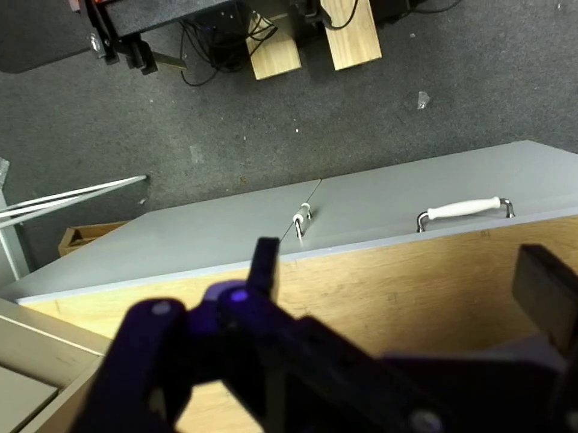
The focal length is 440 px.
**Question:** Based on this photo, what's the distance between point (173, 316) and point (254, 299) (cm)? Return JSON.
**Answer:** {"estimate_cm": 2.2}

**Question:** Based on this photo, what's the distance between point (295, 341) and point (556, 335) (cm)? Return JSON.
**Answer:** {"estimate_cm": 8.7}

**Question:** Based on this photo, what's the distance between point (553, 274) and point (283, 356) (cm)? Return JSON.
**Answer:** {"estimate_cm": 9.3}

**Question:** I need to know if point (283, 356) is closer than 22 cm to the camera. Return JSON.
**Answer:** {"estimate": true}

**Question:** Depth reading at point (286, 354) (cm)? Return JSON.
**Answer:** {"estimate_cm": 9.0}

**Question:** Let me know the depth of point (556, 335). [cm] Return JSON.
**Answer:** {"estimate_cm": 12.9}

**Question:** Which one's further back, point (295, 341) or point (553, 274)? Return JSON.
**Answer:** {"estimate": "point (553, 274)"}

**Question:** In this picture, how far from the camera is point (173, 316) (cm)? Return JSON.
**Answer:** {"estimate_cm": 11.2}

